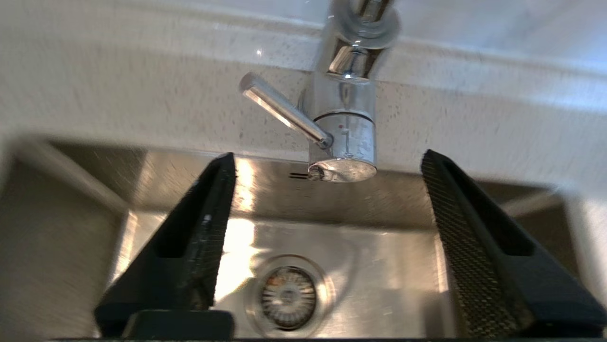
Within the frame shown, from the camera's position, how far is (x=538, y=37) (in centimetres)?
23.9

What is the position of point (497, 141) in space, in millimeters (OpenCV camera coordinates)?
(186, -33, 295)

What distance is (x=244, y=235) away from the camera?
1.515 feet

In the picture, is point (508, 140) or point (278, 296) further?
point (278, 296)

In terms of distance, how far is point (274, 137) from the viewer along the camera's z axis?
24.6 centimetres

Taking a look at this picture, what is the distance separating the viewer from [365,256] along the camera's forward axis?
485mm

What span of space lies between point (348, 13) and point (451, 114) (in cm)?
16.4

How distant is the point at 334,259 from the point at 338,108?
327 mm

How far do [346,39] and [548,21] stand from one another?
16.6 cm

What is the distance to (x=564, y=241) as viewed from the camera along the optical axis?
29.9cm

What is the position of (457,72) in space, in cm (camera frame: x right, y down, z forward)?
(13.8, -9.3, 27.5)

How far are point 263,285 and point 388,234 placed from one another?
0.696 feet

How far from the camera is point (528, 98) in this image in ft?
1.014

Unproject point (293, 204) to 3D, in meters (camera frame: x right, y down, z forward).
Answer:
(-0.012, 0.033, 0.369)

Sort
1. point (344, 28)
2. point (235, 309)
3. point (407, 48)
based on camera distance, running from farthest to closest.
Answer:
point (235, 309) > point (407, 48) > point (344, 28)

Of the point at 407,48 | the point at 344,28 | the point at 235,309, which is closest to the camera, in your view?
the point at 344,28

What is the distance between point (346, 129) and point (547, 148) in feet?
0.805

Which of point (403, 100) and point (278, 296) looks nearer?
point (403, 100)

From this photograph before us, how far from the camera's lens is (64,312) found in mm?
351

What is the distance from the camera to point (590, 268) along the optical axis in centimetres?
27.9

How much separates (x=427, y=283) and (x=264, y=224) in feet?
0.883

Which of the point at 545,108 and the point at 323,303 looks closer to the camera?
the point at 545,108

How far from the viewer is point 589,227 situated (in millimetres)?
289
